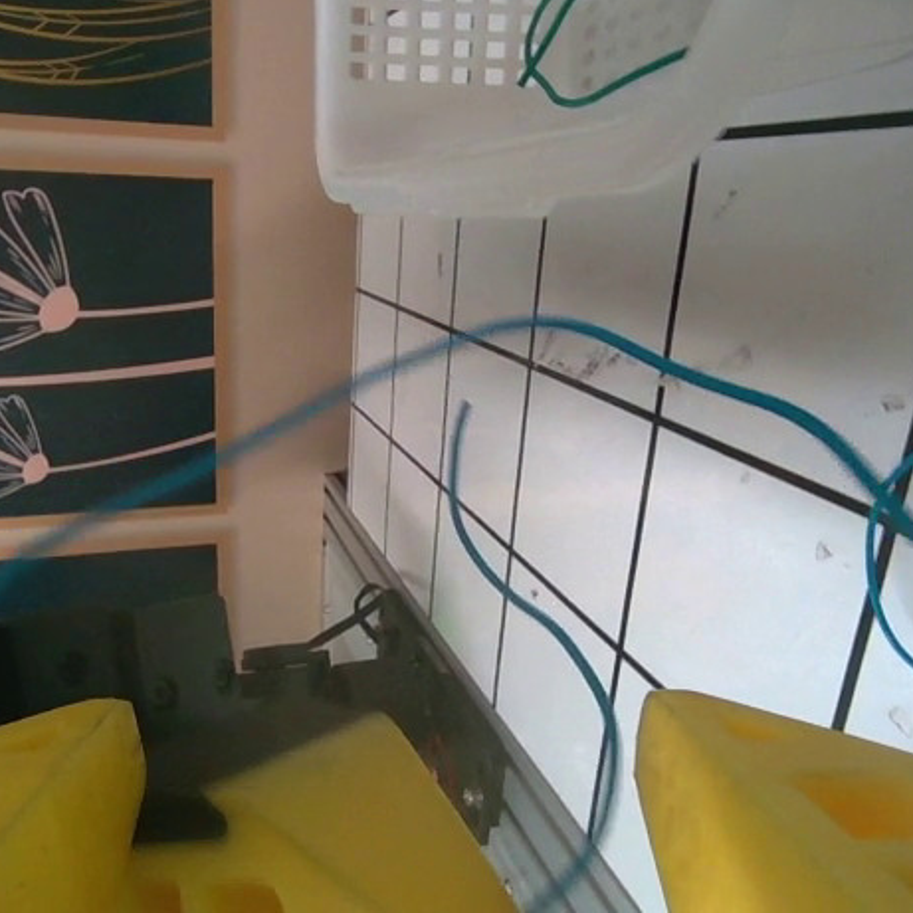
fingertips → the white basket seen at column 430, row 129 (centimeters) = 28.9
